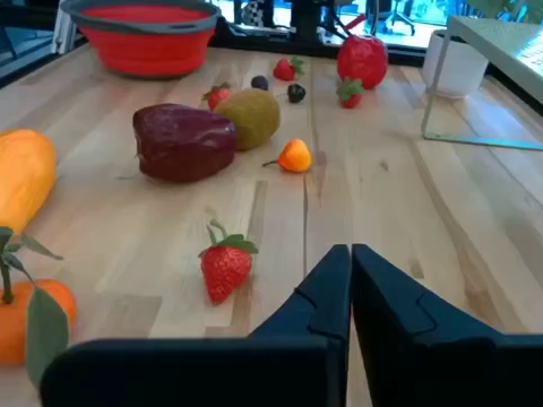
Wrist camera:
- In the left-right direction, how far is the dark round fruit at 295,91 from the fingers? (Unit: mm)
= left: 46
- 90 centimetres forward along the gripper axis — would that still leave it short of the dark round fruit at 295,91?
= No
